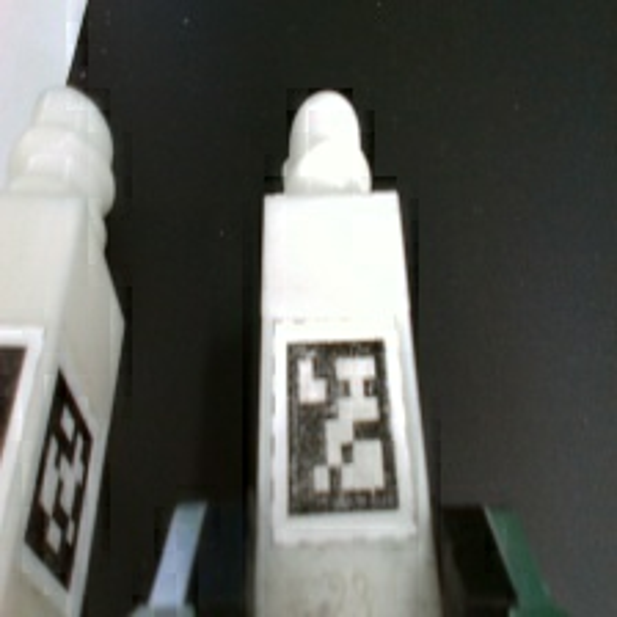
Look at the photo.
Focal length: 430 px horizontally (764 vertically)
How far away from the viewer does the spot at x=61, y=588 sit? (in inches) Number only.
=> 3.4
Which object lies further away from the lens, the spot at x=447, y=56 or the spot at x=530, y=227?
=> spot at x=447, y=56
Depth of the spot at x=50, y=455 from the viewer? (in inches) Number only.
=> 3.3
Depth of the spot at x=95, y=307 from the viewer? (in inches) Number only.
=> 3.9
